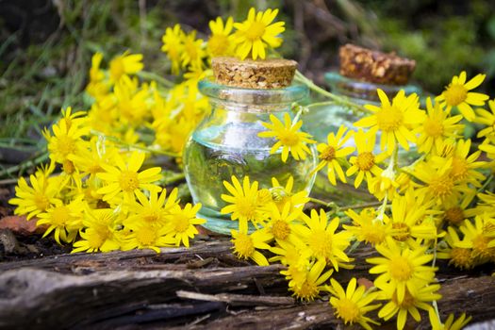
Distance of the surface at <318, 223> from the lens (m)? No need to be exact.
approx. 0.32 meters
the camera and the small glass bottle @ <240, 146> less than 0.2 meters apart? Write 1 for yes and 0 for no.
0
